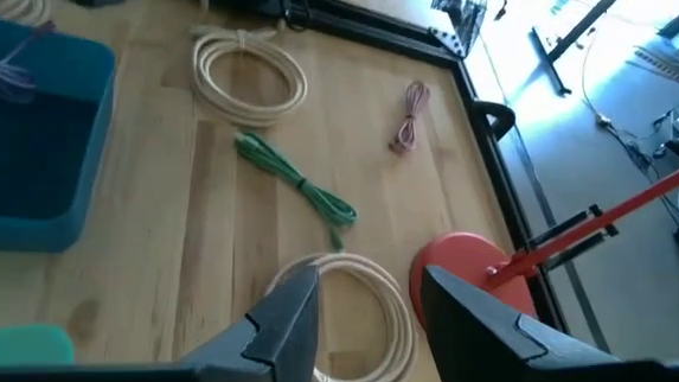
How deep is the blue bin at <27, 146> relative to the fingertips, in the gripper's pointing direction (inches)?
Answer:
9.6
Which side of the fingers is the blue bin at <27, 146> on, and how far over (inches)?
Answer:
11.5 left
